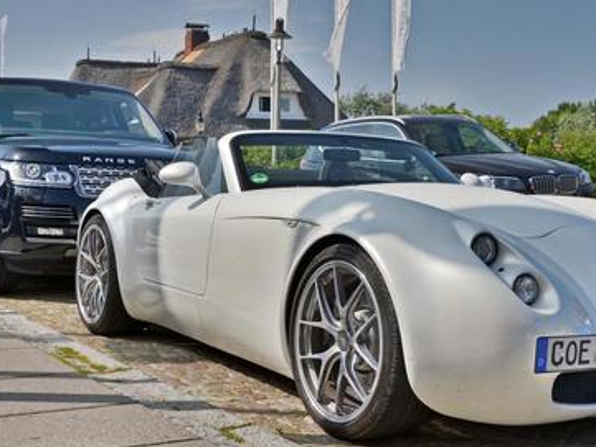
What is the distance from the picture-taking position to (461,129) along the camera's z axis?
42.5 ft

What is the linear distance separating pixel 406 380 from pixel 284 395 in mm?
1199

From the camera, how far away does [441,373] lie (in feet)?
11.4

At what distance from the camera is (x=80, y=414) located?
411 centimetres

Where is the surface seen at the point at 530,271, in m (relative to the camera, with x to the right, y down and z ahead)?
(0.79, 0.16, 3.51)

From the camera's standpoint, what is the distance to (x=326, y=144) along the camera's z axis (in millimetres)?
5250

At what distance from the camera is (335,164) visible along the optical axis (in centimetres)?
501

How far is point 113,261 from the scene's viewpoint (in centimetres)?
594

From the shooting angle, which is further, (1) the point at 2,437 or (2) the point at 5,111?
(2) the point at 5,111

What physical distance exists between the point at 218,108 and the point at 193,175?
48.6m

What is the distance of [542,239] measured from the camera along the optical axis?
373cm

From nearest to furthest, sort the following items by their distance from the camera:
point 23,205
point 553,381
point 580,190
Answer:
point 553,381
point 23,205
point 580,190

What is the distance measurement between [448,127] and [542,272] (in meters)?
9.59

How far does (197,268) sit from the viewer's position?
4.96 meters

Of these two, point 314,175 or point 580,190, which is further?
point 580,190

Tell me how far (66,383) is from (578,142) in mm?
15649

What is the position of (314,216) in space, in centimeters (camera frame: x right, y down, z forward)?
(7, -3, 409)

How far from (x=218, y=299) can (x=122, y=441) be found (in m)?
1.11

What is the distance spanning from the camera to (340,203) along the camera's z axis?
160 inches

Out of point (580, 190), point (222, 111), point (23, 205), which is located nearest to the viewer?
point (23, 205)

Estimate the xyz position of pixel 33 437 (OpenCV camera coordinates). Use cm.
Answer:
(-95, 77, 381)

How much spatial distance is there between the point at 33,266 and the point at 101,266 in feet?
5.28

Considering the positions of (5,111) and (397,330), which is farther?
(5,111)
